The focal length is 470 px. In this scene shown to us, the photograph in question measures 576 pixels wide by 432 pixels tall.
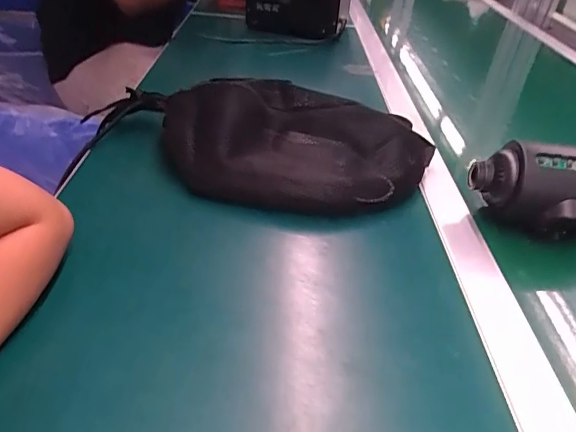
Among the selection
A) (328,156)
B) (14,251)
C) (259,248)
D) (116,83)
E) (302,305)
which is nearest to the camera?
(14,251)

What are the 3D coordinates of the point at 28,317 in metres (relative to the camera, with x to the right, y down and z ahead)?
(-0.173, 0.068, 0.314)

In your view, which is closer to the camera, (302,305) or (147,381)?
(147,381)

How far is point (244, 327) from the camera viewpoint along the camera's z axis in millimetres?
322

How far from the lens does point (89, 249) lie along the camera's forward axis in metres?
0.365

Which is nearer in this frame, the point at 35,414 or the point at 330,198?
the point at 35,414

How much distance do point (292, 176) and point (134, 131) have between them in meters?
0.210

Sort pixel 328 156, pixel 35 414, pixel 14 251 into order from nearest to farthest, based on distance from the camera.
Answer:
1. pixel 35 414
2. pixel 14 251
3. pixel 328 156

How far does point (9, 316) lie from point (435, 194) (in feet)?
1.323

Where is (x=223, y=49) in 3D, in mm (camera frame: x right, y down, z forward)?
(-129, -334, 941)

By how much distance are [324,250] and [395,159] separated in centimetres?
12.5

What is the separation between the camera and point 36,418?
26.2cm

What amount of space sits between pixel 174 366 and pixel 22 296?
0.111m

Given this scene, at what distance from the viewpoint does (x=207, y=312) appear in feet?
1.095

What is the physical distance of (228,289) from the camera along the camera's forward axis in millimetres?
352

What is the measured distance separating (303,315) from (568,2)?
1.667m

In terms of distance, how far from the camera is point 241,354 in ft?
1.003

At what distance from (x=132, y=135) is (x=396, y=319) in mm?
346

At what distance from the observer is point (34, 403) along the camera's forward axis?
27.0cm

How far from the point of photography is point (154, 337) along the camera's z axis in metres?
0.314

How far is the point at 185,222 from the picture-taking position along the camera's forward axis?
405mm

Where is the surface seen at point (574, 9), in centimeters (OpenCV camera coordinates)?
(94.7, -68.2, 155.4)

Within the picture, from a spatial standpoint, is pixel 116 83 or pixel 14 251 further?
pixel 116 83
